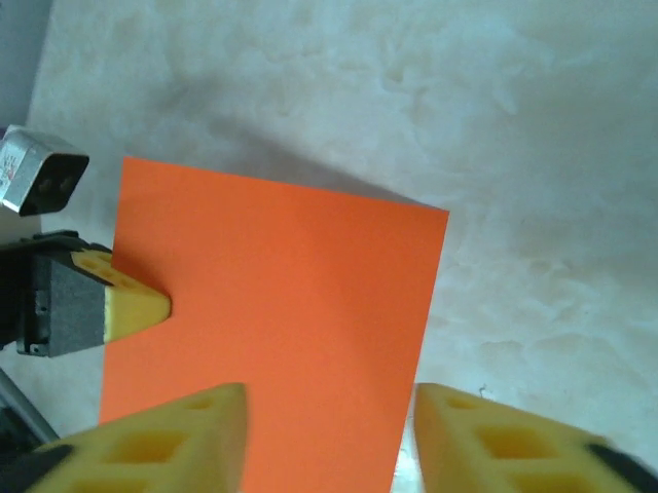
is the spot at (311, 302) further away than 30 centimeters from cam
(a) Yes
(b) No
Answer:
(b) No
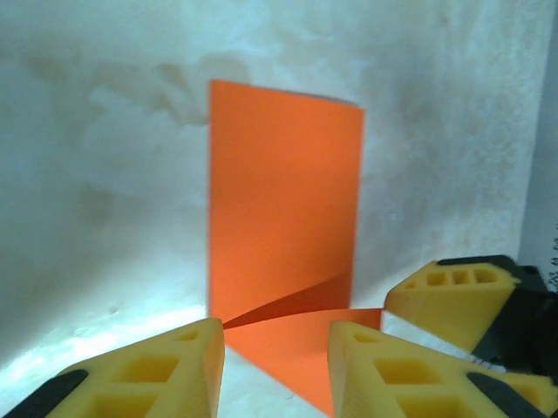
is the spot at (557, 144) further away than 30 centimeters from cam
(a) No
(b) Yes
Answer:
(b) Yes
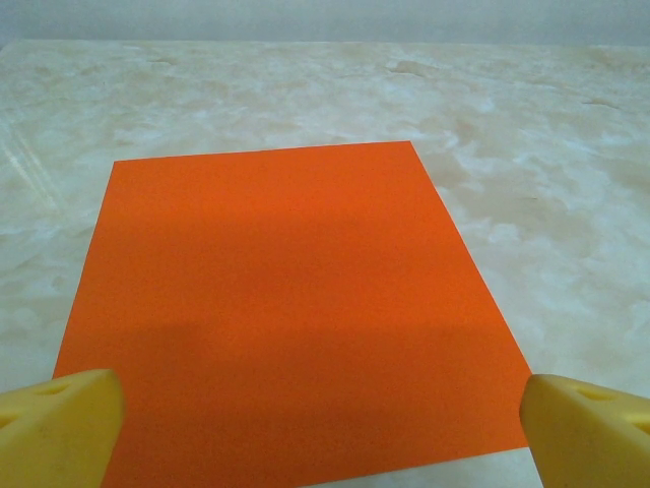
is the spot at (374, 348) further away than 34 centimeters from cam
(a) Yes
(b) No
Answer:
(b) No
